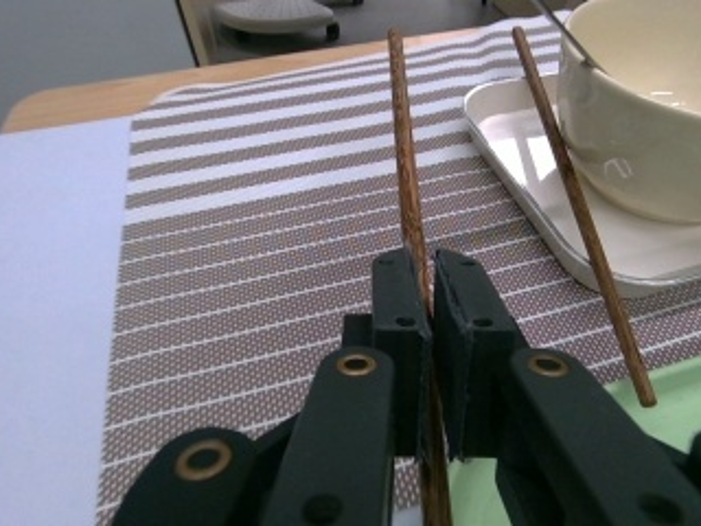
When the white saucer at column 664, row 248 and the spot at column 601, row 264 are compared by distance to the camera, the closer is the spot at column 601, row 264.
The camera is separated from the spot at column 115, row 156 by 266 mm.
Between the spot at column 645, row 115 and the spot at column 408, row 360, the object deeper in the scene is the spot at column 645, row 115.
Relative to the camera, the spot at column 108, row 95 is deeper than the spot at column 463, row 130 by 90 mm.
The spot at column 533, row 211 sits 200 mm from the camera.
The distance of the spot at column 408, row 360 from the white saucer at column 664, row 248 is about 174 mm.
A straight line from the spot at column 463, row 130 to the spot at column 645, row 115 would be 116 mm long.
